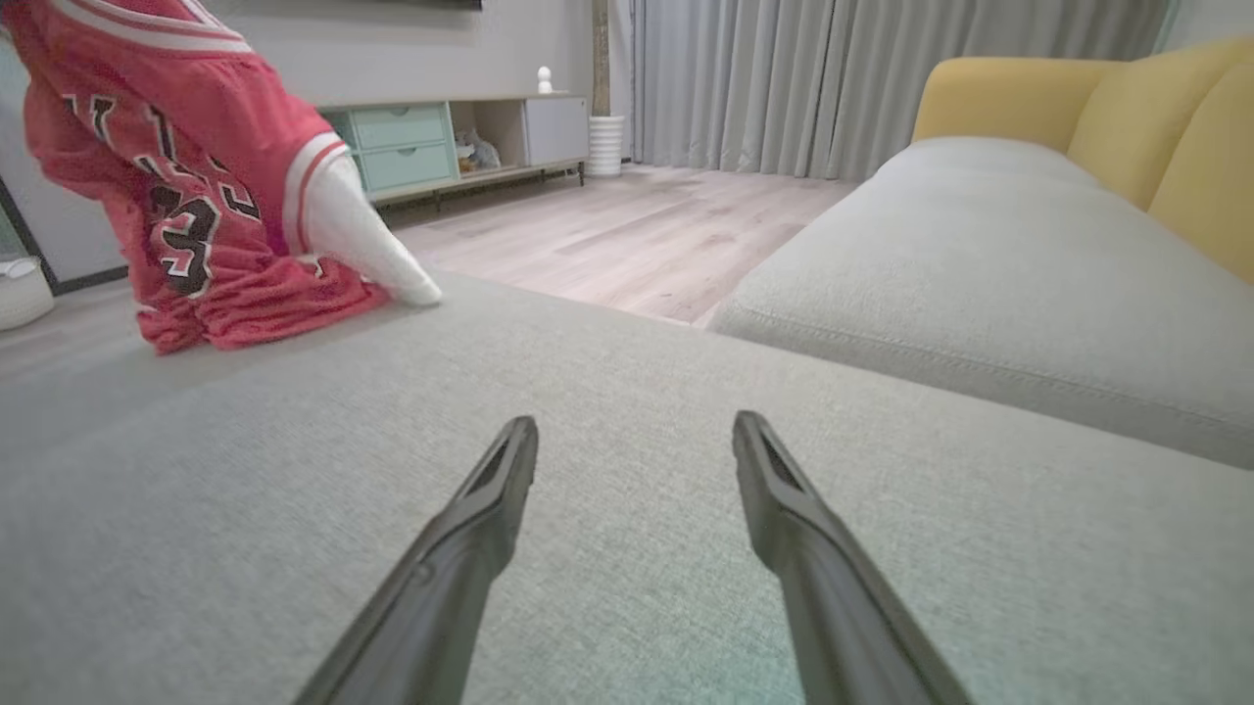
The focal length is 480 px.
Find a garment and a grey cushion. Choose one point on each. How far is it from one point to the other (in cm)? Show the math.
Garment: pixel (195, 195), depth: about 28.9 cm
Grey cushion: pixel (628, 373), depth: about 27.7 cm
Gap in the image plane: about 29.0 cm
Depth gap = 28.9 - 27.7 = 1.2 cm
Distance = sqrt(gap in the image plane^2 + depth gap^2) = sqrt(29.0^2 + 1.2^2) = 29.0 cm
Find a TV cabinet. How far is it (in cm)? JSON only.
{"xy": [441, 137], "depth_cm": 210.6}
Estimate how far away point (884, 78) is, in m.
2.836
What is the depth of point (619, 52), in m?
3.387
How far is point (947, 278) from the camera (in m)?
0.475
